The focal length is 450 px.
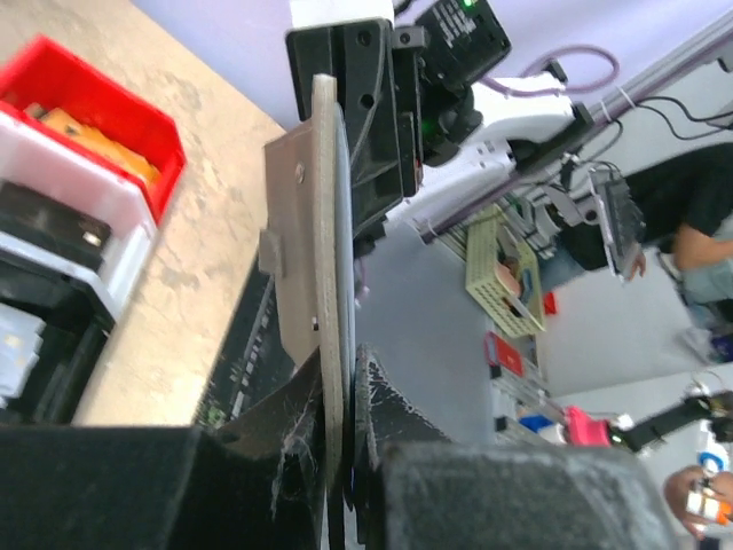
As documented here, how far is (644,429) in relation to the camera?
36.75 inches

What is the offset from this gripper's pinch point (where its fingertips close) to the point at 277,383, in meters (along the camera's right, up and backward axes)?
(-0.108, -0.103, -0.399)

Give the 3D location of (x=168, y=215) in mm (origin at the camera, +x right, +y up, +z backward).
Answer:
(-251, 77, -546)

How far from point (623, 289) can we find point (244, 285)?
2919 mm

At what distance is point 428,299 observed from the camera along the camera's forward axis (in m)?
0.880

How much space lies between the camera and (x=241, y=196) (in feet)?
2.141

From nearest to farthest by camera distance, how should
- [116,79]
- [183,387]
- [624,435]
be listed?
[183,387], [116,79], [624,435]

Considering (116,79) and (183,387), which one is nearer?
(183,387)

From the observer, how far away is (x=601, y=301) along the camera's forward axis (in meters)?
2.971

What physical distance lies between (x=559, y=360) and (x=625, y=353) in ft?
1.533

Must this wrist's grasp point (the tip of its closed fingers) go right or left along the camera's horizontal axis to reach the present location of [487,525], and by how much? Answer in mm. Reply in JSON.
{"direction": "right", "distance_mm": 16}

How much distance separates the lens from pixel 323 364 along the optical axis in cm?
10.5

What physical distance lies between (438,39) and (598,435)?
3.163 ft

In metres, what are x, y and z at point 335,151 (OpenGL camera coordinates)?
(-0.009, 0.029, -0.103)

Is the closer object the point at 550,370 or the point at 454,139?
the point at 454,139

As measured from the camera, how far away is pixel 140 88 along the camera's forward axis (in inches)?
23.85

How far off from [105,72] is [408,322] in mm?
582

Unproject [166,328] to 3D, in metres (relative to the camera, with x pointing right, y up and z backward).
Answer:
(-0.223, -0.054, -0.481)

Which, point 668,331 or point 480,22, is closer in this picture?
point 480,22

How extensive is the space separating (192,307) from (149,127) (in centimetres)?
21.7

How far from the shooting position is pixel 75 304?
379mm

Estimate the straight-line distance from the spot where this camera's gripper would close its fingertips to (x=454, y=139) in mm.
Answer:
281

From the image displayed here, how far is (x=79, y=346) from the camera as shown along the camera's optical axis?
0.375 meters

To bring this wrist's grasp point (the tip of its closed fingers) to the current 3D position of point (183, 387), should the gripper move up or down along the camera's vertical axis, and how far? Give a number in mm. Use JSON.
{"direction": "down", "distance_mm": 89}

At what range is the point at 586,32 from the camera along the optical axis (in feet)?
2.250

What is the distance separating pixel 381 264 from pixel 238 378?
37.7cm

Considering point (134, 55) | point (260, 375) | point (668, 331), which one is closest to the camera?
point (260, 375)
